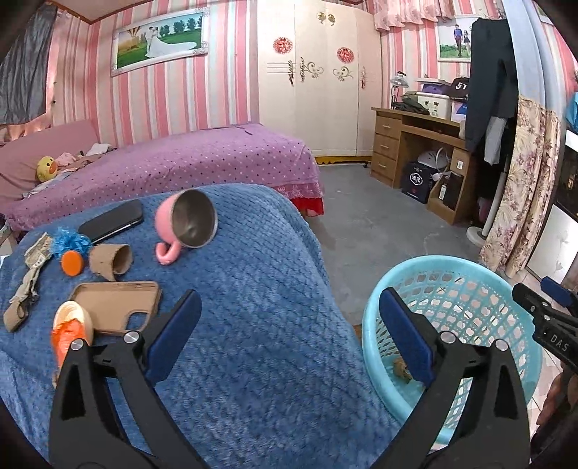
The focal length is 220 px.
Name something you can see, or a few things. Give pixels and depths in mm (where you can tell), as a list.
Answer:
- blue blanket [260,288]: 223 mm
- blue tuft [70,242]
- cardboard tube [111,260]: 209 mm
- orange wrapper [70,328]
- orange cap [72,263]

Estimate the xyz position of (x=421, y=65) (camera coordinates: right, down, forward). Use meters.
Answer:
(1.429, -1.772, 1.597)

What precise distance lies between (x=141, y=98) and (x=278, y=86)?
5.798 ft

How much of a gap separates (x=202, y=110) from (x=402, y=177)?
7.937 feet

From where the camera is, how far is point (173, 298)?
0.677 feet

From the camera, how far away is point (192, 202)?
28.8 cm

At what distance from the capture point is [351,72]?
208.3cm

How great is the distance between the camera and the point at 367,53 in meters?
1.992

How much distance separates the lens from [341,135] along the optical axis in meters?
2.454

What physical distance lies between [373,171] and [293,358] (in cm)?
230.0

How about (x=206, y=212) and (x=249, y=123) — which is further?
(x=249, y=123)

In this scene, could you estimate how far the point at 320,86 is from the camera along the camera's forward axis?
2.096m

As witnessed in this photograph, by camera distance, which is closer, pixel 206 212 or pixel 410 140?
pixel 206 212

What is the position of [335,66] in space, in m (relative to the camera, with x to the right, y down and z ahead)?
(0.526, -1.850, 2.008)

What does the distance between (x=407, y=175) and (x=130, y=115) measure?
324.8 cm

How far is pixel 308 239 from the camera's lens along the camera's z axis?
0.421 m

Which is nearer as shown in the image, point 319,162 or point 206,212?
point 206,212

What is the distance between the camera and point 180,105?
2246 mm
